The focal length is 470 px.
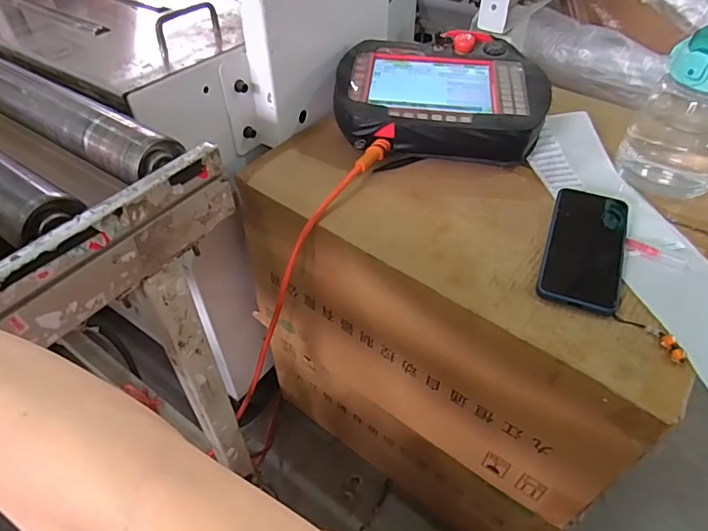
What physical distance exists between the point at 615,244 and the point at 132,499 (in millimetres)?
505

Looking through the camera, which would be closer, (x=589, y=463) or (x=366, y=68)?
(x=589, y=463)

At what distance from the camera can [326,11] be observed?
63.7cm

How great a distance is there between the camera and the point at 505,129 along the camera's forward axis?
0.585m

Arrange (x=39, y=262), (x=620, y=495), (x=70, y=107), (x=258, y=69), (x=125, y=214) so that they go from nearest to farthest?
(x=39, y=262), (x=125, y=214), (x=70, y=107), (x=258, y=69), (x=620, y=495)

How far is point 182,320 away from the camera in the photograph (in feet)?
1.595

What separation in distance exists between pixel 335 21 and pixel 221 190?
350 mm

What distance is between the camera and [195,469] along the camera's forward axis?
0.194m

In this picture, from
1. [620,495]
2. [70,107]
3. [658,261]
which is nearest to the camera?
[70,107]

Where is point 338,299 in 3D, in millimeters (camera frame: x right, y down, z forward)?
(-19, 44, 608)

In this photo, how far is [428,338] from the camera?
1.764 feet

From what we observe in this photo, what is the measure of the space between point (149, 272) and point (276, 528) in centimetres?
30.7

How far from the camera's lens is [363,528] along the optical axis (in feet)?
2.827

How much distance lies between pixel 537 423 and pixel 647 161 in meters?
0.426

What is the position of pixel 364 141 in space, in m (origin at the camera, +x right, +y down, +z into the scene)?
(0.014, -0.161, 0.612)

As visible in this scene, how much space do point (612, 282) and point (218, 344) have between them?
61.1 centimetres

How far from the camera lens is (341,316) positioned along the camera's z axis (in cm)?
63.2

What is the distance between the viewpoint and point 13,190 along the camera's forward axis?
1.234ft

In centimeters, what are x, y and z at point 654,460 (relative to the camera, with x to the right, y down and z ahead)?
(57.2, 37.0, 90.0)

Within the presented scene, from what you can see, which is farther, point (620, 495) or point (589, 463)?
point (620, 495)

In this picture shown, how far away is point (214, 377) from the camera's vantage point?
0.576m

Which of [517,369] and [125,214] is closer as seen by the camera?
[125,214]

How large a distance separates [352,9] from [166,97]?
12.04 inches
